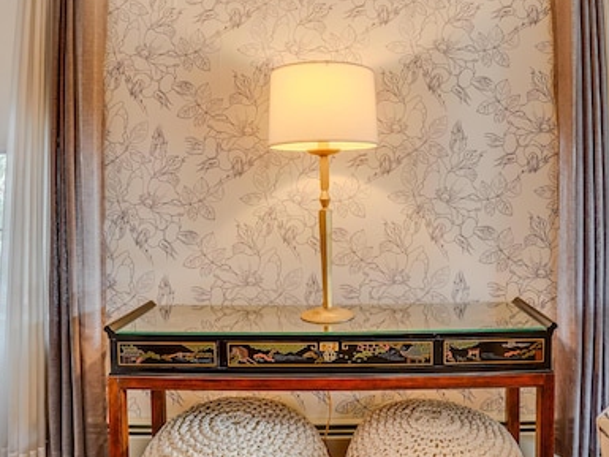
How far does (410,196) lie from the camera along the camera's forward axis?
190cm

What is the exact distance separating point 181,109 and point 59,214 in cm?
60

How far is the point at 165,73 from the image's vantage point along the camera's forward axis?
1946mm

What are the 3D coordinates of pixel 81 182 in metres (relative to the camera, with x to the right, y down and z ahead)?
(-0.83, -0.18, 1.89)

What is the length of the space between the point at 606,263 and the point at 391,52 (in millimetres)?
1143

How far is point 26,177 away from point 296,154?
39.9 inches

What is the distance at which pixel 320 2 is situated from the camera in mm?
1853

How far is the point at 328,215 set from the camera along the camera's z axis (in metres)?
1.65

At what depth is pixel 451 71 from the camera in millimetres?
1832

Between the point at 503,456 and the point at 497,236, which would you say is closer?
the point at 503,456

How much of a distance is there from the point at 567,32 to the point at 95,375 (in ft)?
7.20

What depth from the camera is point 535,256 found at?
1871 mm

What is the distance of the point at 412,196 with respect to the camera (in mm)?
1897

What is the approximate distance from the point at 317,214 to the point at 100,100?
0.94m

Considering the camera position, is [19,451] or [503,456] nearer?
[503,456]

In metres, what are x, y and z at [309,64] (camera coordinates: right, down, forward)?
(0.02, -0.52, 1.49)

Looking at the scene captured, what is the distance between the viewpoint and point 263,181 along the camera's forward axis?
195 cm

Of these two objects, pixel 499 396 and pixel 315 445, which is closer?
pixel 315 445

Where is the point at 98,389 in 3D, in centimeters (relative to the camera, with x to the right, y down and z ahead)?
(-76, 60, 196)

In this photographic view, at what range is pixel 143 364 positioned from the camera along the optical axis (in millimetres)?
1582

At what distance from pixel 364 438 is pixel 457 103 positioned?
1251mm
